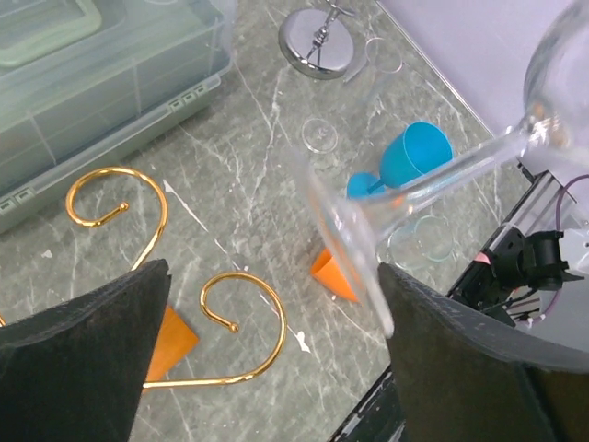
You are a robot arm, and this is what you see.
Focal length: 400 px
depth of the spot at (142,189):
56cm
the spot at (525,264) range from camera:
65cm
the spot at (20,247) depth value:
49cm
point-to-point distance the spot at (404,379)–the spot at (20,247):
53cm
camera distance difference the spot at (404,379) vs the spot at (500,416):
5cm
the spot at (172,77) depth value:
47cm
